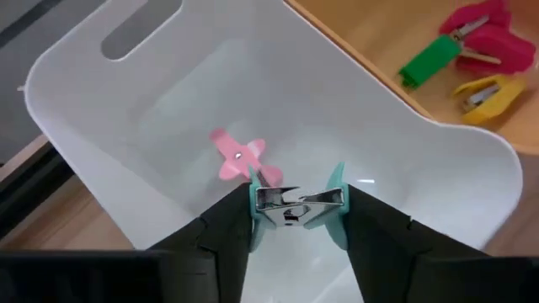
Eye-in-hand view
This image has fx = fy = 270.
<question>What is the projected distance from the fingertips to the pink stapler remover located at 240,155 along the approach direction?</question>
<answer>Approximately 4.9 centimetres</answer>
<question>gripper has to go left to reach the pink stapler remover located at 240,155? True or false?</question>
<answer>True</answer>
